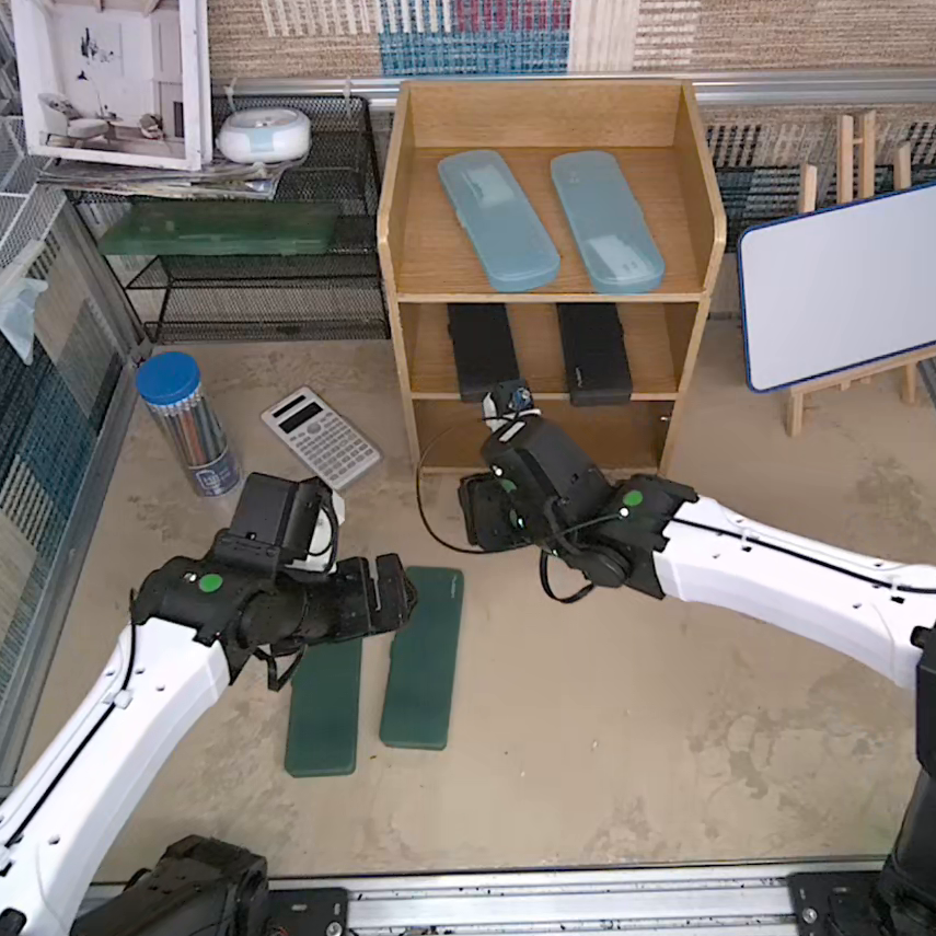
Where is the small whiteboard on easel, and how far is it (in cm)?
(827, 292), 100.5 cm
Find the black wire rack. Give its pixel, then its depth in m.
(172, 296), 1.183 m
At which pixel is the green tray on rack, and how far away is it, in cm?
(147, 226), 100.9 cm
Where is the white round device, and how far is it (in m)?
(255, 134), 0.885 m
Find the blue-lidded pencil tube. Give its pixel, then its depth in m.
(170, 383), 0.909 m
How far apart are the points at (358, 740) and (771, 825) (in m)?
0.42
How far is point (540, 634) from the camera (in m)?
0.94
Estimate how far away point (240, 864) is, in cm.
66.8
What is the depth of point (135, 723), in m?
0.48
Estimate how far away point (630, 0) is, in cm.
89.7
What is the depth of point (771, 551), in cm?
54.6
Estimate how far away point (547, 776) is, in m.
0.84
